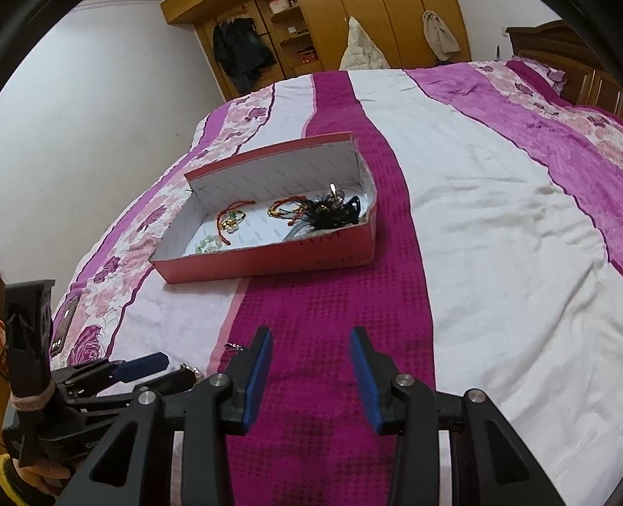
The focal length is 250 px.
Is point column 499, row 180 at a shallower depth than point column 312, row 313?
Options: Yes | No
No
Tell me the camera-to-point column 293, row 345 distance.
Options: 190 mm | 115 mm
190 mm
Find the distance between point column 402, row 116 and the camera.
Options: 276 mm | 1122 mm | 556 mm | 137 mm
556 mm
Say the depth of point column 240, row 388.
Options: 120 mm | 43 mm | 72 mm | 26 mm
72 mm
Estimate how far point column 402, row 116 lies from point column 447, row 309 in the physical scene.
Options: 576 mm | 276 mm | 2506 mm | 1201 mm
576 mm
